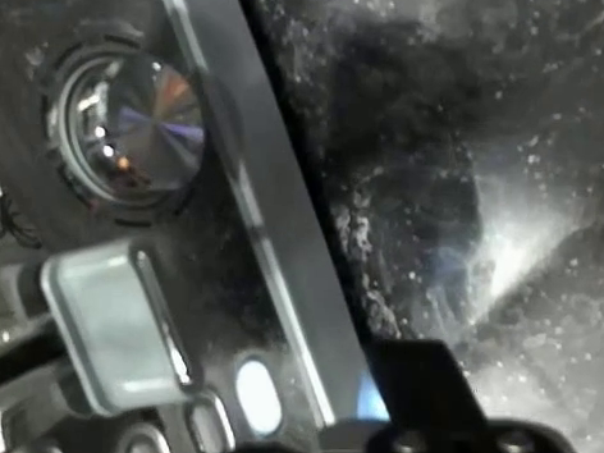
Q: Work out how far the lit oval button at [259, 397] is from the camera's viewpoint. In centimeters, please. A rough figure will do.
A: 20 cm
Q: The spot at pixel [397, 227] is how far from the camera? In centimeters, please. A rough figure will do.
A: 22 cm
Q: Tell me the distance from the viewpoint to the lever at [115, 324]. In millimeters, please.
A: 162 mm
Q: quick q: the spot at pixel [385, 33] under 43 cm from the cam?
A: Yes
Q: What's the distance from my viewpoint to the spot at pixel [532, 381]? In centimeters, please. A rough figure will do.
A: 22 cm
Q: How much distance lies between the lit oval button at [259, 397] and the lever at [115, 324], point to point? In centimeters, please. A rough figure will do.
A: 5 cm
